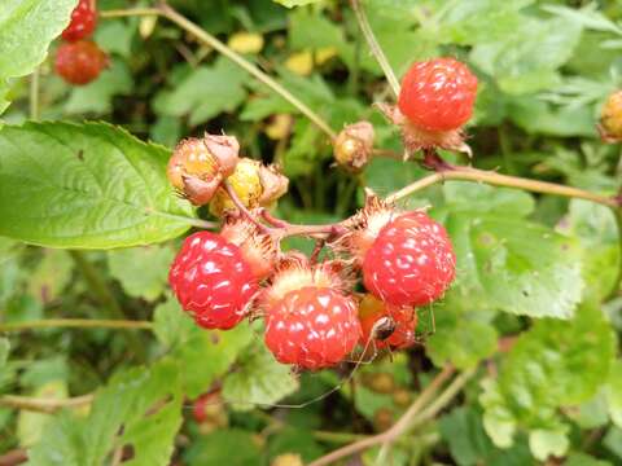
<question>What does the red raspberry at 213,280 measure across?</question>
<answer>0.015 m</answer>
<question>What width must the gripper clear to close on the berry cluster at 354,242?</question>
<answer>0.048 m</answer>
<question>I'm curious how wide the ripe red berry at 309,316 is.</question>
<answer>0.016 m</answer>
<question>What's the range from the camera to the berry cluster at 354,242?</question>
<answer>0.168 m</answer>
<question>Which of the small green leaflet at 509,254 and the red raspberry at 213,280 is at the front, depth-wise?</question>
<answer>the red raspberry</answer>
